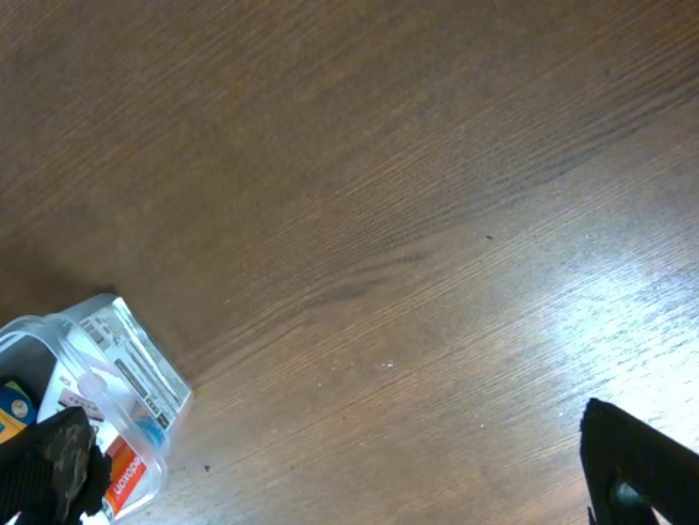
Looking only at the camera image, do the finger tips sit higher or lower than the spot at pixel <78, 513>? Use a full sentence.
The finger tips are higher in the camera image.
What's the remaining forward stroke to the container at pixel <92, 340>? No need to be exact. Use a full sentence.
The approach depth from the fingertips to the container at pixel <92, 340> is about 7in.
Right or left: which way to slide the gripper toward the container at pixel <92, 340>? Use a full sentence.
The side of the gripper that the container at pixel <92, 340> is on is the left.
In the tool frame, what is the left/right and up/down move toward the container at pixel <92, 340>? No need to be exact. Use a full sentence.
The in-plane displacement from the gripper axis to the container at pixel <92, 340> amounts to 6in to the left and 4in down.
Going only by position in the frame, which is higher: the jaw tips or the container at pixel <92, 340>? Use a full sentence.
In the frame, the container at pixel <92, 340> appears higher than the jaw tips.
